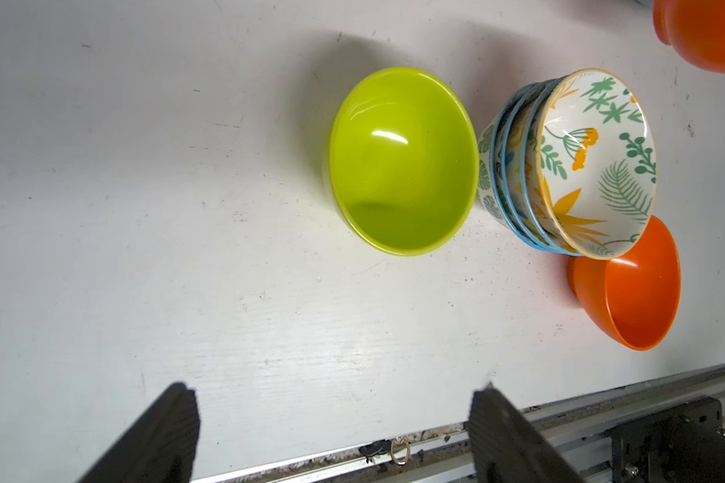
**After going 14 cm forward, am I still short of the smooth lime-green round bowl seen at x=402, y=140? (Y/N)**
Y

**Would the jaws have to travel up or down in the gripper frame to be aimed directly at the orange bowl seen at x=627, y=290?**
down

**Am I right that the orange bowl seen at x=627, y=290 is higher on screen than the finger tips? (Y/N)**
Y

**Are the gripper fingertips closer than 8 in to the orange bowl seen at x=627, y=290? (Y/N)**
N

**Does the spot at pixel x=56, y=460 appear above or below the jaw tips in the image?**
below

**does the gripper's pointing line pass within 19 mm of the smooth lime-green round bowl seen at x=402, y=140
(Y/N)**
N

